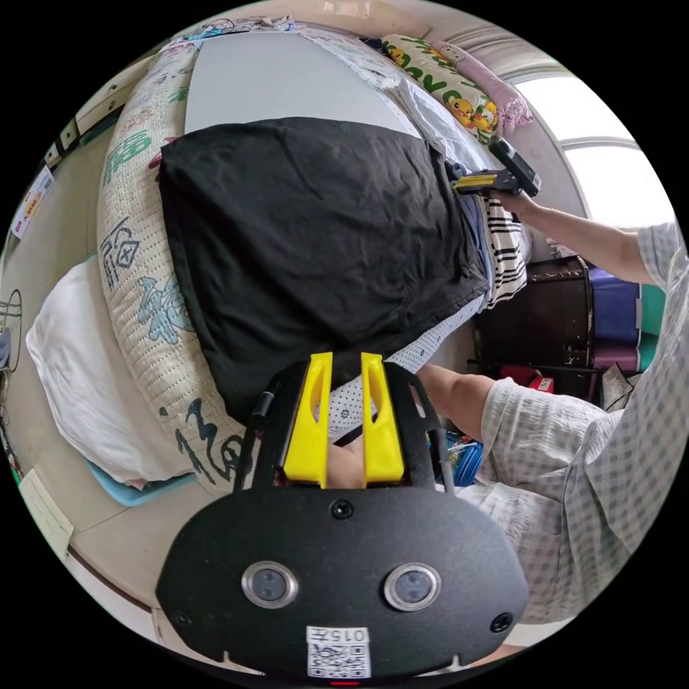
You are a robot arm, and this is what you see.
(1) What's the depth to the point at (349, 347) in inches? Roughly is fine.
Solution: Roughly 10 inches.
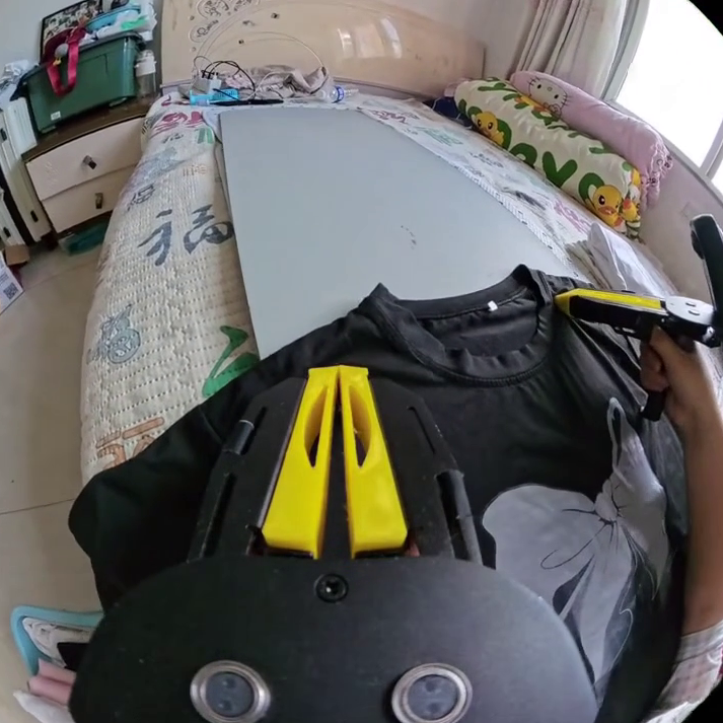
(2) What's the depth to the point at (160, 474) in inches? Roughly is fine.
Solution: Roughly 6 inches.
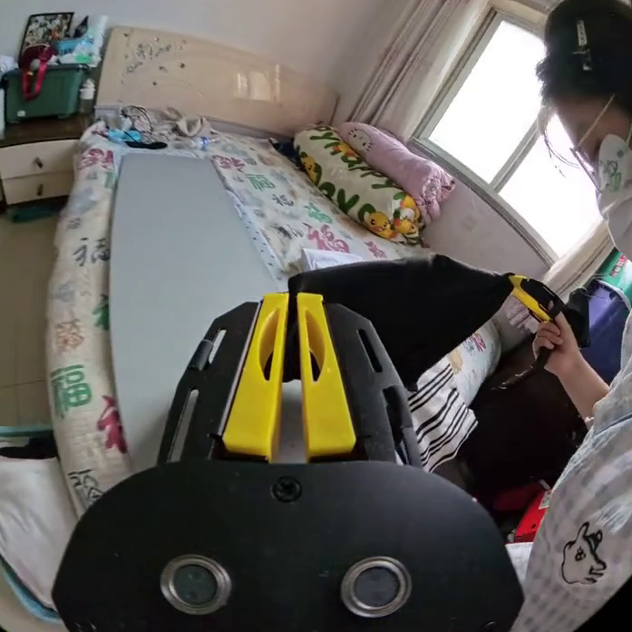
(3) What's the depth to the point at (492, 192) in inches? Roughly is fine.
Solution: Roughly 65 inches.
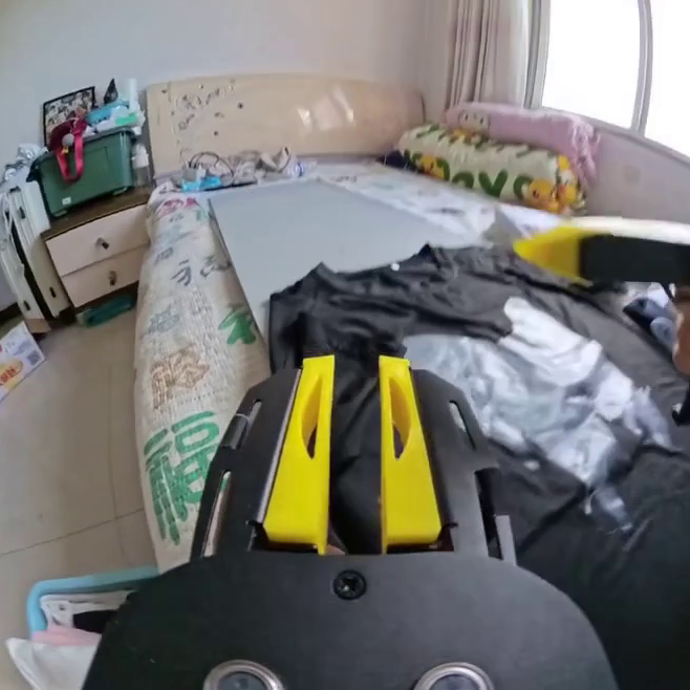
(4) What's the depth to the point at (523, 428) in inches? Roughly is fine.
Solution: Roughly 10 inches.
